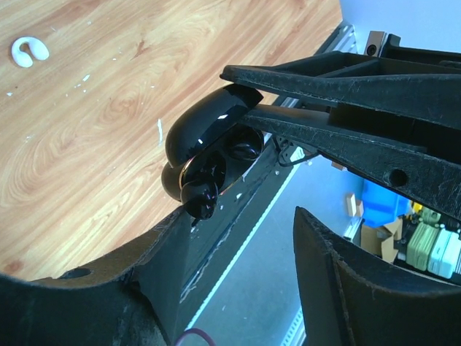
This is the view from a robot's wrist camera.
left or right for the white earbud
Left, that's it.
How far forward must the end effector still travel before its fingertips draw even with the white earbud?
16.9 centimeters forward.
